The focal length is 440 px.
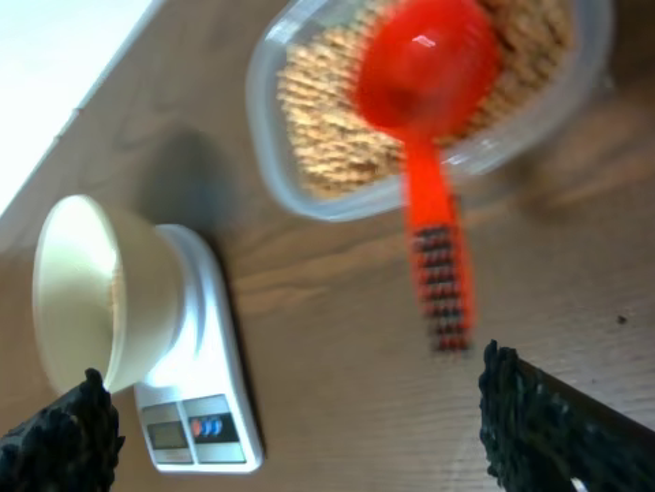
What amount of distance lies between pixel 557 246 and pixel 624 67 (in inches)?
3.30

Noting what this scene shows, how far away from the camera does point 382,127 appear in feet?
0.67

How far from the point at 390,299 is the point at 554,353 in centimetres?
9.0

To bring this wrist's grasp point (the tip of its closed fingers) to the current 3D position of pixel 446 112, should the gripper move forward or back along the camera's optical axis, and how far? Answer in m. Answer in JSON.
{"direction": "forward", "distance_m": 0.095}

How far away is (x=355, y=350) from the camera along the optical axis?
292 millimetres

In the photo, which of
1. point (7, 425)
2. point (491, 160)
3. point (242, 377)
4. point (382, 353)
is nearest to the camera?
point (491, 160)

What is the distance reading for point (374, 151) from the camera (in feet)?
0.75

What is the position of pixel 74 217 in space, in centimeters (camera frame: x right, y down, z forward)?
(-22.0, -2.4, 36.4)

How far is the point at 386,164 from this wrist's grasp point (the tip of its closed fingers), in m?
0.15

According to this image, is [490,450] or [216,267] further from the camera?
[216,267]

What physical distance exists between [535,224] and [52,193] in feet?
2.13

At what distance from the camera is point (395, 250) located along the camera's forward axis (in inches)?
10.90

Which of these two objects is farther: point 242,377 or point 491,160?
point 242,377

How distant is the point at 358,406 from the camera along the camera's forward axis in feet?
0.95

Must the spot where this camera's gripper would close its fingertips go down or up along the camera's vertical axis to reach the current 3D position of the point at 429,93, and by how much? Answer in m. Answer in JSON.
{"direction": "up", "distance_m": 0.102}

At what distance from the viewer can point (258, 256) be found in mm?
348

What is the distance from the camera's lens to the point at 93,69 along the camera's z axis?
511mm

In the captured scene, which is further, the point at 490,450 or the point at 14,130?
the point at 14,130

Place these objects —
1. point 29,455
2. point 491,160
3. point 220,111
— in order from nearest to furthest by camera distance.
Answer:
1. point 29,455
2. point 491,160
3. point 220,111

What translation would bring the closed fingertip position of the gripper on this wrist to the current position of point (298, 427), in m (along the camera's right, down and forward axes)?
(-0.012, 0.097, 0.227)

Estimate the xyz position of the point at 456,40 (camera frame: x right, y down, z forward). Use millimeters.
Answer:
(54, -86, 191)

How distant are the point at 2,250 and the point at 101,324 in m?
0.56

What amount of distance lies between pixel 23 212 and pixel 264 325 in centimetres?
60.2

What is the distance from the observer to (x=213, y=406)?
0.35m

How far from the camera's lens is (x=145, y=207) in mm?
455

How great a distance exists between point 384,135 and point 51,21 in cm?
41.4

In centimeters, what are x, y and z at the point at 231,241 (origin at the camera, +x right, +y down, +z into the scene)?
(-8.2, -0.4, 37.0)
